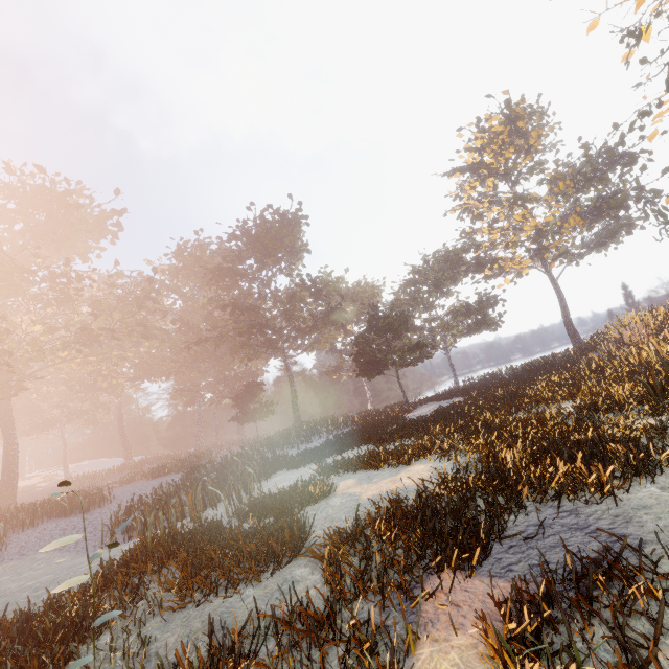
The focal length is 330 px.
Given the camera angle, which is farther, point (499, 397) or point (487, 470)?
point (499, 397)

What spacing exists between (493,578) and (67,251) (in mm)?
50292

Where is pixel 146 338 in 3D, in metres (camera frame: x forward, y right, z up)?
(38.81, -21.77, -0.42)

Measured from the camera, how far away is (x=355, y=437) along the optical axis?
1719cm

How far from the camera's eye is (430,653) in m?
3.20

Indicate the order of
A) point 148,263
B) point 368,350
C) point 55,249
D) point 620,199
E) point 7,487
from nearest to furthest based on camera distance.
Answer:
point 368,350 < point 7,487 < point 620,199 < point 55,249 < point 148,263

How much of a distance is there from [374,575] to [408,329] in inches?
931

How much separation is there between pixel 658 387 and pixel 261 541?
422 inches

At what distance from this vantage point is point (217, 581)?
17.3 feet

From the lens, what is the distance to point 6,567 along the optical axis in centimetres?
1309

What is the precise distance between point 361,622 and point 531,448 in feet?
16.8

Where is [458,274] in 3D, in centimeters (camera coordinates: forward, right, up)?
(4500, 1666, 809)

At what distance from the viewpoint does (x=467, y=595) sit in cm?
383

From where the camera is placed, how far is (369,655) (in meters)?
3.05

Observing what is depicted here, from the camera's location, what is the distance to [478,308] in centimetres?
4044

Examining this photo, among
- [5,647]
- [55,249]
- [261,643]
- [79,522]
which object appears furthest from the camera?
[55,249]

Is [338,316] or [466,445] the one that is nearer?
[466,445]

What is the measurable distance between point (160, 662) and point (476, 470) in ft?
18.8

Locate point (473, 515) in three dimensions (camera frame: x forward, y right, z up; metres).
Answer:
(5.56, 2.30, -3.01)

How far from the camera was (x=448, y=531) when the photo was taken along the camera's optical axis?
4766 mm

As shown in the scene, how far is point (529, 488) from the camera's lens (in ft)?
19.3

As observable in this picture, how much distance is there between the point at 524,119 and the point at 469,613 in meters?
51.0

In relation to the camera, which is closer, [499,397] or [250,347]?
[499,397]
